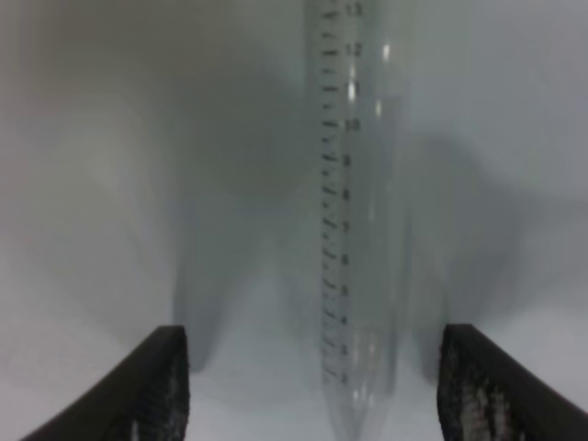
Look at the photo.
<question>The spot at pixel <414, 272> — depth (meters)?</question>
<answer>0.127 meters.</answer>
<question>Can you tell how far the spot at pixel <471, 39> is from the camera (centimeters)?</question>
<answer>11.6 centimeters.</answer>
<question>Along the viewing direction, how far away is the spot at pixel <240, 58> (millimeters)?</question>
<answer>116 millimeters.</answer>
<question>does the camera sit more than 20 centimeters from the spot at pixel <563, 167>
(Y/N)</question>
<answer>N.</answer>
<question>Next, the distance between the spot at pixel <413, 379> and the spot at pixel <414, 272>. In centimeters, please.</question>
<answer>2.7 centimeters.</answer>
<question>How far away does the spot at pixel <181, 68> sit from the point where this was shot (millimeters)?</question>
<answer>117 millimeters.</answer>
